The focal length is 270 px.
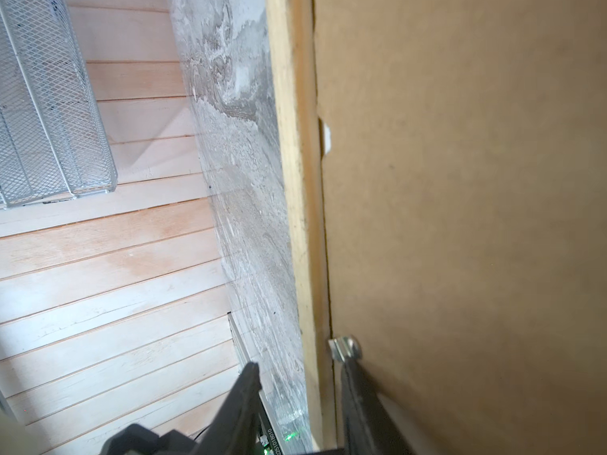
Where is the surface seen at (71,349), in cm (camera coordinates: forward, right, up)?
(52.9, -45.8, -22.5)

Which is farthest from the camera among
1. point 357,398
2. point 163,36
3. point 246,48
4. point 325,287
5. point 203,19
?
point 163,36

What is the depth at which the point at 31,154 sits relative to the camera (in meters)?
0.41

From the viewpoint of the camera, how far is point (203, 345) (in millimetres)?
655

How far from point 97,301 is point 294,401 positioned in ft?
1.61

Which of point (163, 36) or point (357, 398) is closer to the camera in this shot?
point (357, 398)

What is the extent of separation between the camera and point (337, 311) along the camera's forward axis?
0.339 ft

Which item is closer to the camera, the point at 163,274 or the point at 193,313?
the point at 163,274

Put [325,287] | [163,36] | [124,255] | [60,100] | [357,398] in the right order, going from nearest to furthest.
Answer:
[357,398] → [325,287] → [60,100] → [163,36] → [124,255]

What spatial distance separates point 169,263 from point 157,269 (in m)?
0.03

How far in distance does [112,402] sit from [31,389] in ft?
0.48

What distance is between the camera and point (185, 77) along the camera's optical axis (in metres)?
0.40

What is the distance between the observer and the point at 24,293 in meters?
0.47

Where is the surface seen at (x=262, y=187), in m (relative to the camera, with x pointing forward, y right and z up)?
(0.186, -0.029, 0.026)

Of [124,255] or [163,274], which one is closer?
[124,255]

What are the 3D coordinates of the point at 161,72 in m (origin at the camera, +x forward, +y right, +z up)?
(0.479, -0.257, 0.263)

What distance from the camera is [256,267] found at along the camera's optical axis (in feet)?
0.84

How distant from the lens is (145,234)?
0.54 meters

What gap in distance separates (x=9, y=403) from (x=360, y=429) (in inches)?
29.85

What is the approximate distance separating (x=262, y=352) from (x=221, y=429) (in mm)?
292

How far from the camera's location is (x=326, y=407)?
113mm

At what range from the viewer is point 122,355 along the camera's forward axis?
57.6 cm

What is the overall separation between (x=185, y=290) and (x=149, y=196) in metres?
0.21
